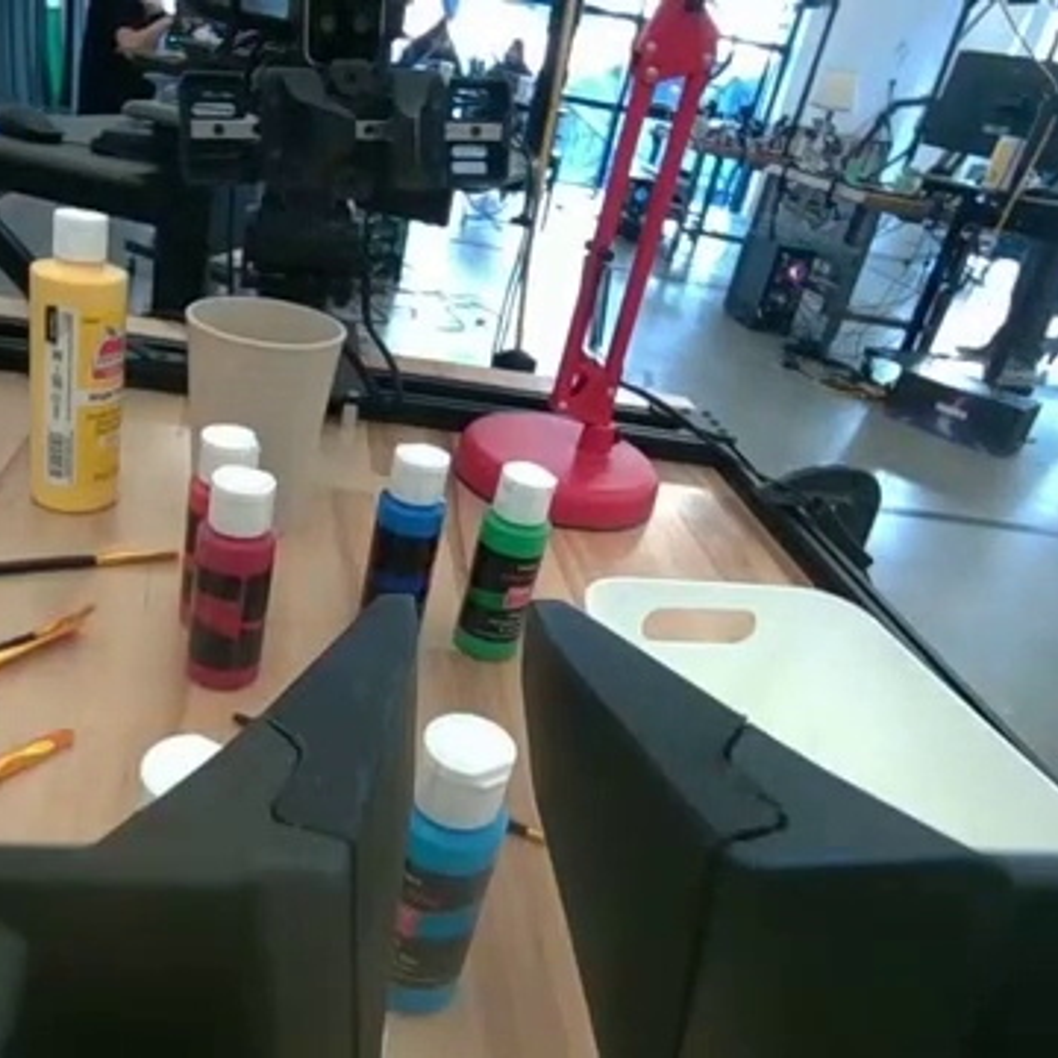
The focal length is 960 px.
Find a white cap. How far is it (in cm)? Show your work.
Position in the image: (471, 750)
Endpoints: (453, 828), (476, 716)
Span in the image = sqrt((476 - 453)**2 + (828 - 716)**2) = 114 px
Real span ~ 3.2 cm
Distance = focal length * real span / span in the image = 960 * 3.2 / 114 = 26.9 cm
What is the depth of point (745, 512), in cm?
71.8
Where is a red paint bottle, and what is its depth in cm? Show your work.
Position in the image: (236, 545)
Endpoints: (196, 576), (269, 581)
Span in the image = sqrt((269 - 196)**2 + (581 - 576)**2) = 73 px
Real span ~ 3.1 cm
Distance = focal length * real span / span in the image = 960 * 3.1 / 73 = 40.8 cm
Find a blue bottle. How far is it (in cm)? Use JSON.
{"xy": [456, 821], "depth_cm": 26.8}
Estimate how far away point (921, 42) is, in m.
4.66
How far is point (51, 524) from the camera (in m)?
0.53
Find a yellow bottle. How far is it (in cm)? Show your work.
Position in the image: (80, 283)
Endpoints: (79, 210), (79, 509)
Span in the image = 509 - 210 = 299 px
Real span ~ 16.3 cm
Distance = focal length * real span / span in the image = 960 * 16.3 / 299 = 52.3 cm
